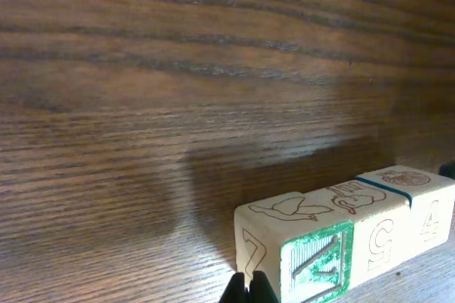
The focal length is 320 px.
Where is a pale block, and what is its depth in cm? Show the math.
Location: (430, 189)
Endpoints: (397, 165), (442, 243)
Apparent size = √((442 - 397)² + (243 - 165)²) = 90 px
Physical size ≈ 3.9 cm
Distance from the camera = focal length · physical size / apparent size = 320 · 3.9 / 90 = 13.9 cm
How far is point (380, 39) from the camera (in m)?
0.14
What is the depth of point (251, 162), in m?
0.12
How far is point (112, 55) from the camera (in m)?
0.09
